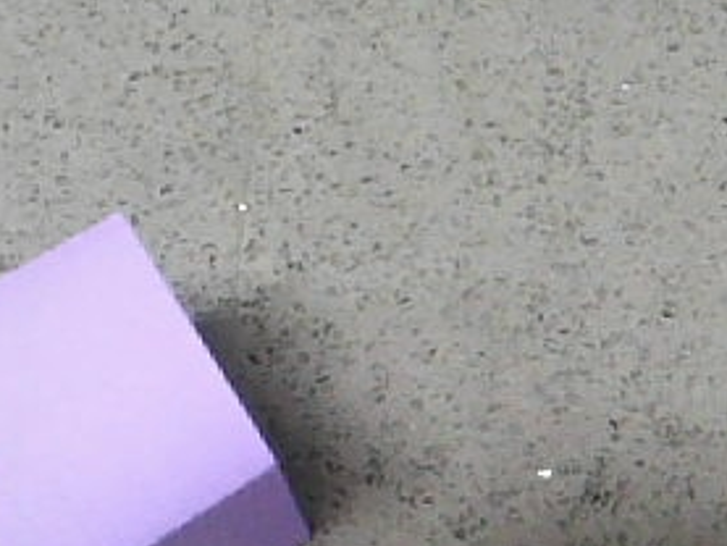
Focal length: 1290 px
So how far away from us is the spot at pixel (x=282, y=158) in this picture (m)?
0.321 metres.

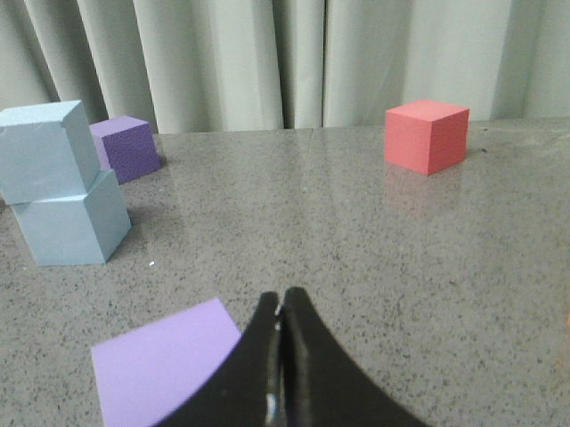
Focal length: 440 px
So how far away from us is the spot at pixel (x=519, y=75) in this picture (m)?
0.588 metres.

